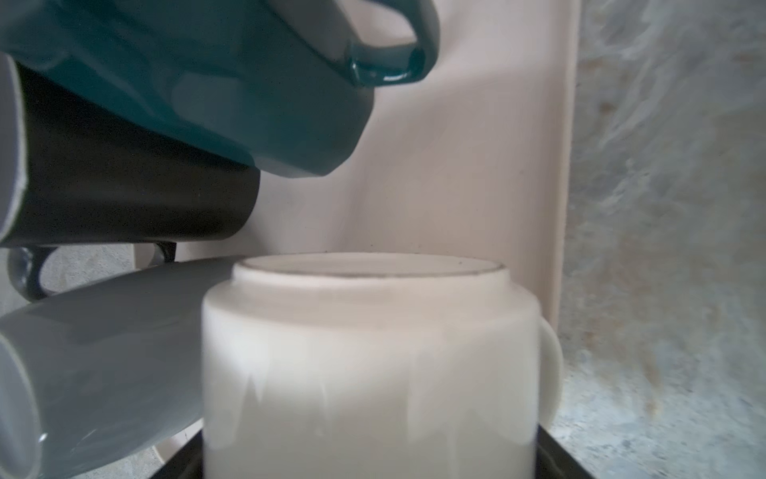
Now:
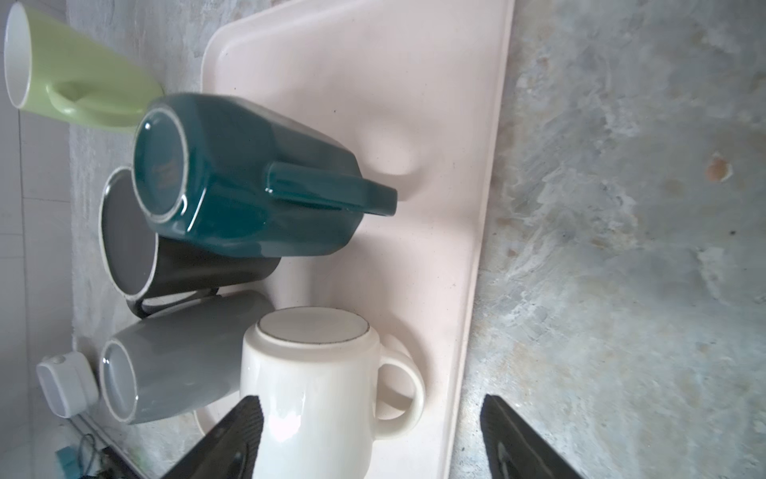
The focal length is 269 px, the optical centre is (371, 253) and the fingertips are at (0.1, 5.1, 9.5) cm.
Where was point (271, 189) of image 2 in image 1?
out of view
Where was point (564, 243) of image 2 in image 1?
[689, 72]
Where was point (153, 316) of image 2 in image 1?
[56, 294]
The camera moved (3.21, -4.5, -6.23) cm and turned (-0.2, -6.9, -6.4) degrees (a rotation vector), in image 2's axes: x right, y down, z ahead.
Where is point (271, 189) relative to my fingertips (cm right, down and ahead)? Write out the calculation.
Match in image 1: out of view, so can't triangulate
Depth by eye ≈ 12.4 cm
Right of the camera ≈ -4.6 cm
Down from the camera ≈ -2.8 cm
From the fingertips = (right, down, depth) - fingertips = (-4.6, -2.8, 12.4) - (0.1, 5.1, 9.5) = (-4.7, -7.9, 2.9) cm
Between the fingers? no
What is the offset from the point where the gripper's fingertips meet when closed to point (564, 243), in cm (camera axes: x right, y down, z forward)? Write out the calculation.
Match in image 1: (689, 72)
Lens distortion: small
Corrected for the turn = (689, 72) rotated by (0.2, 6.9, 6.4) degrees = (805, 83)
Shift in x = 805 - 564 = 241 px
Pixels from centre = 805 - 371 = 434 px
Depth = (focal length · move right - pixels from centre · move ahead) / shift = (269 · 3.21 - 434 · (-6.23)) / 241 = (863.49 - (-2703.82)) / 241 = 3567.31 / 241 = 14.8 cm
Right of the camera = (x - centre x) · depth / focal length = (564 - 371) · 14.8 / 269 = 10.6 cm
Down from the camera = (y - centre y) · depth / focal length = (243 - 253) · 14.8 / 269 = -0.6 cm
From the fingertips = (right, down, depth) - fingertips = (10.6, -0.6, 14.8) - (0.1, 5.1, 9.5) = (10.5, -5.7, 5.3) cm
Between the fingers? no
